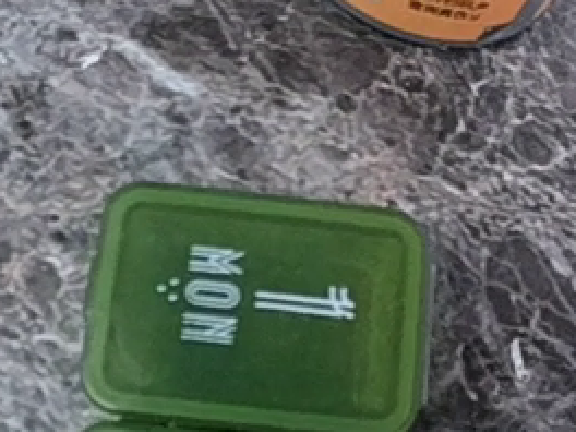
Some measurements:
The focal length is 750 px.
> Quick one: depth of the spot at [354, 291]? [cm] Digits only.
8.7
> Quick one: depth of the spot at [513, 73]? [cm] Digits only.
12.9
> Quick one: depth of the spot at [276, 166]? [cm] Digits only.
11.8
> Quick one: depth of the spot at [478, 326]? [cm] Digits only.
11.4
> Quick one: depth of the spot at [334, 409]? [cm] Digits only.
8.3
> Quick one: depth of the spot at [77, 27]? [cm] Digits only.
12.2
